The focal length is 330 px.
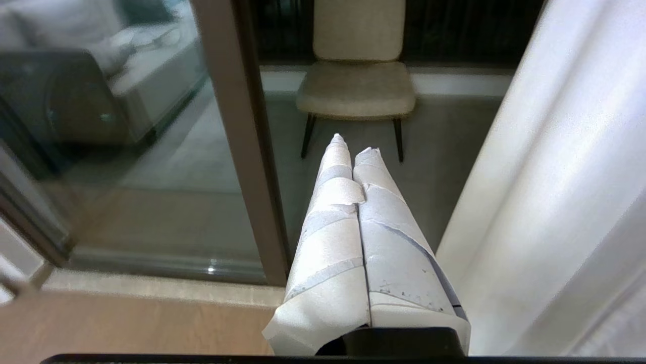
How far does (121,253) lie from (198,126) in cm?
80.3

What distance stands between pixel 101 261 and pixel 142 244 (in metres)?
0.23

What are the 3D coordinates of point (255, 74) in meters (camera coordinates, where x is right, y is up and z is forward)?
(-0.151, 0.255, 0.716)

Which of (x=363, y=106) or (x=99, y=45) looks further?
(x=363, y=106)

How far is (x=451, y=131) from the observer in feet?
6.59

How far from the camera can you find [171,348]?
1100 millimetres

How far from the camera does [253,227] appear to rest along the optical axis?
41.55 inches

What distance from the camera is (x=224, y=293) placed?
4.125 feet

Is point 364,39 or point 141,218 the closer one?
point 141,218

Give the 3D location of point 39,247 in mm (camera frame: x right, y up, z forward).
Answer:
(-1109, -223, 1254)

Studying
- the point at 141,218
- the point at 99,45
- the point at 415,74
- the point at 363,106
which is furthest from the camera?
the point at 415,74

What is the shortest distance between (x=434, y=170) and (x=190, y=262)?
1.30 metres

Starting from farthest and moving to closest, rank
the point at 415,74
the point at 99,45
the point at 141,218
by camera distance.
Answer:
the point at 415,74, the point at 141,218, the point at 99,45

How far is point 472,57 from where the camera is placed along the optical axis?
2110 millimetres

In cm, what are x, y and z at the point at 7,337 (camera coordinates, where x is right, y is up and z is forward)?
(-115.3, -53.5, 117.9)

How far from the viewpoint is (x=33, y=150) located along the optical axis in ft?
3.15

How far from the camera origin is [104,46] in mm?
700

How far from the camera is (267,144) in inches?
33.51

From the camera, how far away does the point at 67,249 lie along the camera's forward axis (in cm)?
129.9

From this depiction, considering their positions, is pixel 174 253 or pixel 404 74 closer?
pixel 174 253

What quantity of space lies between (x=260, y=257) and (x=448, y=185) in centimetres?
107.5

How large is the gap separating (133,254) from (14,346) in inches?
18.87

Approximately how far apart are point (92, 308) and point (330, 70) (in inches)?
63.98
